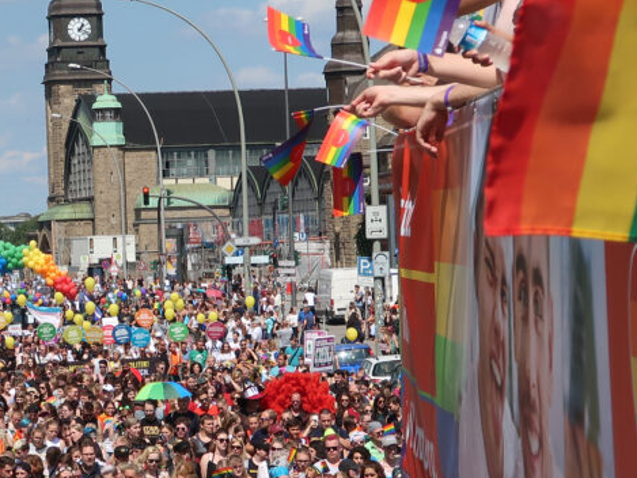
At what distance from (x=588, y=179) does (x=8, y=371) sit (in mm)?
36475

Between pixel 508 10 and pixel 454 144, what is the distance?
0.58 m

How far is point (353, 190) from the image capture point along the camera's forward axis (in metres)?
16.9

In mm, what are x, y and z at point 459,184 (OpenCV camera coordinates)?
(380, -148, 4915)

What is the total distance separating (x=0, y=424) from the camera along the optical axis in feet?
79.7

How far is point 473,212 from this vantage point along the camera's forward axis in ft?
15.7

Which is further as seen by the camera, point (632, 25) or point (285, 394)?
point (285, 394)

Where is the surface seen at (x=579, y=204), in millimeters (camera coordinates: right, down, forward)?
(297, -40, 2078)

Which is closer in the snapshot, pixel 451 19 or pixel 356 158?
pixel 451 19

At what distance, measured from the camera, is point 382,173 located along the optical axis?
70.9 m

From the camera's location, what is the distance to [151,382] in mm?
28298

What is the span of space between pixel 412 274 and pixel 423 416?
512 millimetres

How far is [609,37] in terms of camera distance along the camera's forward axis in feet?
6.56

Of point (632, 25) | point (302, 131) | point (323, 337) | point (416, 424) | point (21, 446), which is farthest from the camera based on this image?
point (323, 337)

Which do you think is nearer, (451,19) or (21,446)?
(451,19)

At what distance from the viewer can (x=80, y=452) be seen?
718 inches

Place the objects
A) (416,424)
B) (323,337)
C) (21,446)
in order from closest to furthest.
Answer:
(416,424) → (21,446) → (323,337)

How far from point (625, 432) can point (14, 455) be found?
651 inches

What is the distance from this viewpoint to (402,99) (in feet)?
16.3

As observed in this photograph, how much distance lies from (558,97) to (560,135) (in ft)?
0.15

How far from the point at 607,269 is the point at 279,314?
5120 cm

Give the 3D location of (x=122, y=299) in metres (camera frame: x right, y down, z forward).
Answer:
(-7.18, 2.23, 67.64)

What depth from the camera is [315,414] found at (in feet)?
75.2
